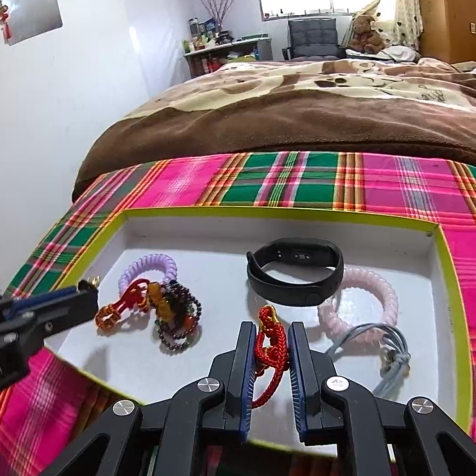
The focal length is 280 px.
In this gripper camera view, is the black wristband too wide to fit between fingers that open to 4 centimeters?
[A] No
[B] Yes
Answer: B
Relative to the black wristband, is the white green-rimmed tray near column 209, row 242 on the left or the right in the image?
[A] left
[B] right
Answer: A
